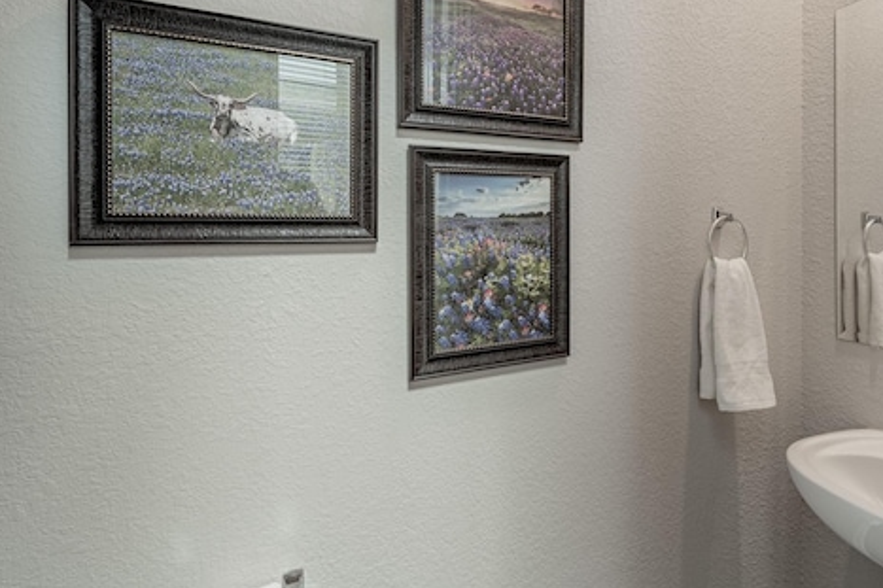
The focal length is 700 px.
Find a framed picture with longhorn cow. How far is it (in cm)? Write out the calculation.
Pixel: (216, 129)
Edge pixels: (72, 103), (375, 155)
Span in the image = √((375 - 72)² + (155 - 103)²) = 307 px
Real span ≈ 44.2 cm
Depth = focal length × real span / span in the image = 700 × 44.2 / 307 = 100.8 cm
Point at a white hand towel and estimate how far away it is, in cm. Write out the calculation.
Pixel: (734, 339)
Edge pixels: (723, 259), (742, 411)
Span in the image = √((742 - 723)² + (411 - 259)²) = 153 px
Real span ≈ 30.5 cm
Depth = focal length × real span / span in the image = 700 × 30.5 / 153 = 139.5 cm
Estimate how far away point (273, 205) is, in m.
1.051
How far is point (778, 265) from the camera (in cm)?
156.6
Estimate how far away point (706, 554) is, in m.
1.486
